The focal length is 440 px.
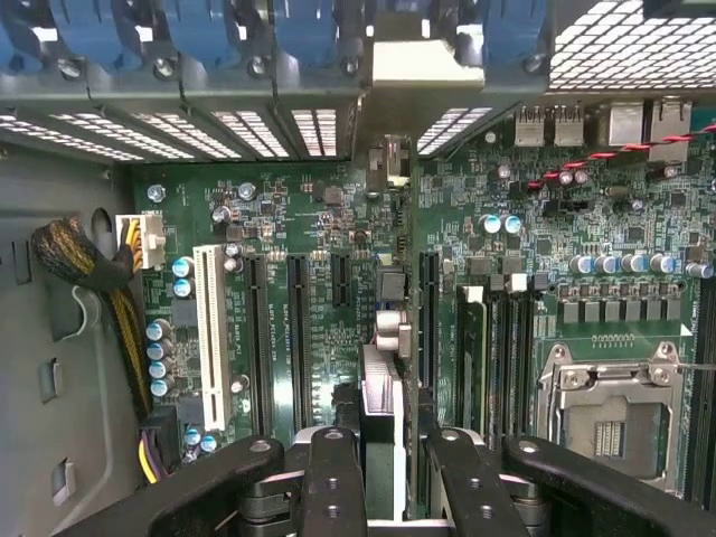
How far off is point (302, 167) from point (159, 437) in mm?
137

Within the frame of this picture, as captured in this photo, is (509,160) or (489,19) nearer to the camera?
(489,19)

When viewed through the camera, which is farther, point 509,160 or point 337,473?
point 509,160

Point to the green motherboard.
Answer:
(312,224)

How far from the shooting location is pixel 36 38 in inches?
3.47

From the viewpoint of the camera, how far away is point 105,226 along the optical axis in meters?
0.19

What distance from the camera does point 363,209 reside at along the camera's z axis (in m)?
0.21

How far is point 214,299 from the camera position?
0.20 metres

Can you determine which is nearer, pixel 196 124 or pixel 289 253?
pixel 196 124

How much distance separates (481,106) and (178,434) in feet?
0.64

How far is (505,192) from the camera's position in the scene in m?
0.21

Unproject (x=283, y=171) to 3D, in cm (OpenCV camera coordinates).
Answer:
(-3.4, -4.7, 20.4)

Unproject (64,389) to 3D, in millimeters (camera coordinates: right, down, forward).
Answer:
(-107, 42, 160)

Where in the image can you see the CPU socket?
(609, 408)

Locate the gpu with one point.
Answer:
(382, 430)

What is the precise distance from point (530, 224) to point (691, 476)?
0.16 metres

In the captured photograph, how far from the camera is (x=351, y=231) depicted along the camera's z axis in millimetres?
208

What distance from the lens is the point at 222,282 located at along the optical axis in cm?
20.4

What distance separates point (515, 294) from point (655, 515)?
130 mm

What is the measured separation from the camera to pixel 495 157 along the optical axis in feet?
0.68
